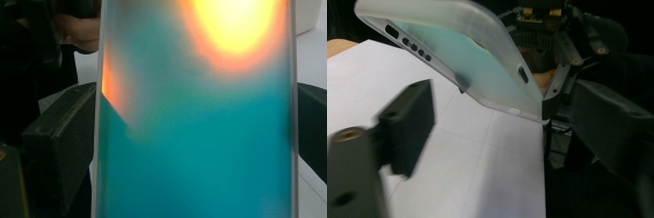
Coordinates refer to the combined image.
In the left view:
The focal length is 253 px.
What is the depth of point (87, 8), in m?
0.21
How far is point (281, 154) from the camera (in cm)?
7.7
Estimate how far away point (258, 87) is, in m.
0.08
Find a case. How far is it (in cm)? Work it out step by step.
Pixel: (198, 90)
Edges: (97, 85), (296, 85)
Size in pixels = 296 - 97 = 199 px
Real size ≈ 6.3 cm
Distance = focal length · real size / size in pixels = 253 · 6.3 / 199 = 8.0 cm
